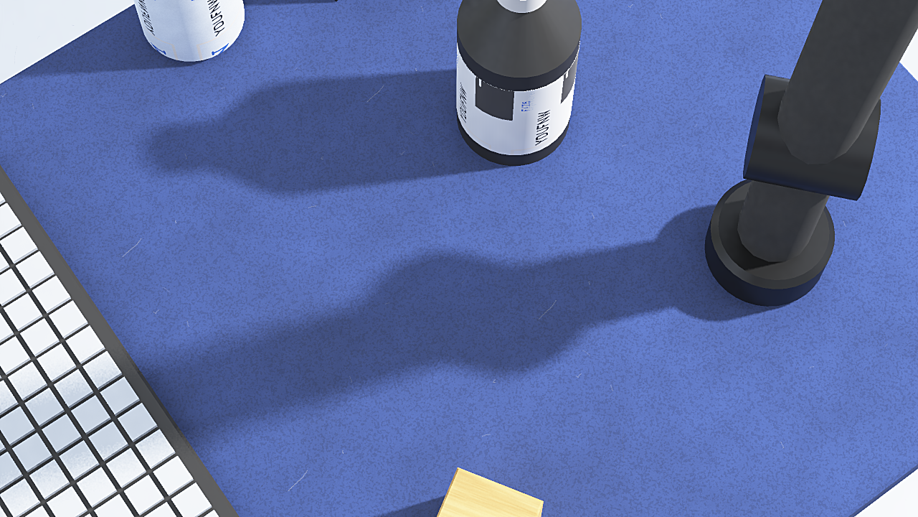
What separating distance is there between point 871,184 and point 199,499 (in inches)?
17.38

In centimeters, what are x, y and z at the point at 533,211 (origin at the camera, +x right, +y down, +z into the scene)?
(4.5, -2.8, 108.0)

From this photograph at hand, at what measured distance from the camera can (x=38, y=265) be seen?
1047 mm

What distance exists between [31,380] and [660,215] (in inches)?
14.98

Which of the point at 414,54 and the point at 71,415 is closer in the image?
the point at 71,415

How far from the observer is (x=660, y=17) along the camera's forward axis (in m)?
1.132

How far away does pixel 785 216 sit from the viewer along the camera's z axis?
97.2 cm

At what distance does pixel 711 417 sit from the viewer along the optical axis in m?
1.030

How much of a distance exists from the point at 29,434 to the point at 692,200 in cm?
41.1

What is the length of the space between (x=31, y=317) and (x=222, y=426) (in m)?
0.127

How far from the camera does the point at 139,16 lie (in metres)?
1.096

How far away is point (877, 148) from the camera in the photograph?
109.7 cm

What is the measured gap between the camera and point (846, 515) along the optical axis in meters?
1.009

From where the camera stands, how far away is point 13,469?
999mm

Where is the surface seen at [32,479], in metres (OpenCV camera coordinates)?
(-0.236, 0.122, 0.997)

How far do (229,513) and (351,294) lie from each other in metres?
0.150

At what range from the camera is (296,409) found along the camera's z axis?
3.382 ft

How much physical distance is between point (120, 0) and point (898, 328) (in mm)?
1369

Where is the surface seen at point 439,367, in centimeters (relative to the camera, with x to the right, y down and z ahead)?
(-1.1, 6.3, 104.1)

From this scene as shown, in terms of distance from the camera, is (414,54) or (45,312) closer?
(45,312)
